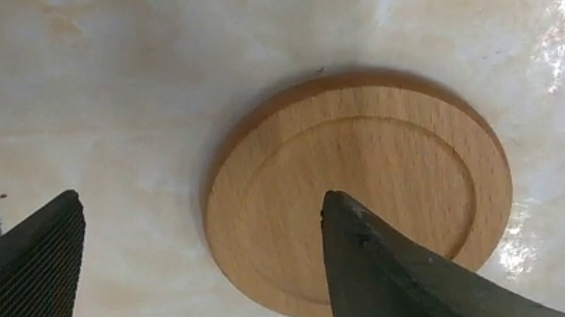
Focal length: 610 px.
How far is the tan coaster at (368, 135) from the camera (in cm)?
17.3
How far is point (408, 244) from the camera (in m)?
0.108
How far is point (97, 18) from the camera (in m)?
0.159
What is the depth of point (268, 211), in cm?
18.0
